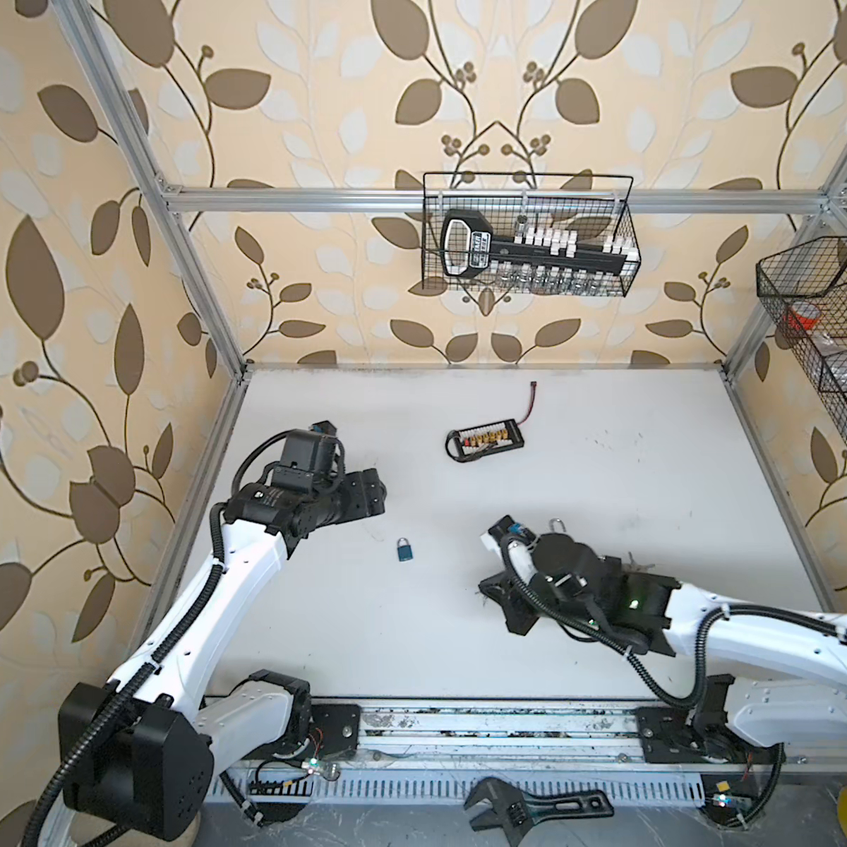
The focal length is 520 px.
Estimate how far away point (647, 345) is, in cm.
122.6
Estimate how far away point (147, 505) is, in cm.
92.9
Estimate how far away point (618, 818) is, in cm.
69.1
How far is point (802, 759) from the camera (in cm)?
72.9
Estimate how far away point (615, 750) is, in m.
0.740
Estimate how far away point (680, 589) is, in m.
0.569
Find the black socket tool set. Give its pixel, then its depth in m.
(529, 260), 0.880 m
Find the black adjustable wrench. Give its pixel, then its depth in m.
(512, 812), 0.684 m
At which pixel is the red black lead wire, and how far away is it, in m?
(533, 385), 1.190 m
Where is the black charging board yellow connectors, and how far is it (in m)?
(468, 444), 1.069 m
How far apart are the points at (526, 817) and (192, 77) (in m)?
1.175
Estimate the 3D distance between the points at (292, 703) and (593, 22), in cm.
101.3
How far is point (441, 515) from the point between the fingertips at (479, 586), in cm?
12.8
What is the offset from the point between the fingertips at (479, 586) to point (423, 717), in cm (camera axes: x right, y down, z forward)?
-8.3, 19.5, -0.1
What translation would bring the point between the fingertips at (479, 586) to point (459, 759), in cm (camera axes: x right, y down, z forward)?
-3.0, 23.0, -4.4
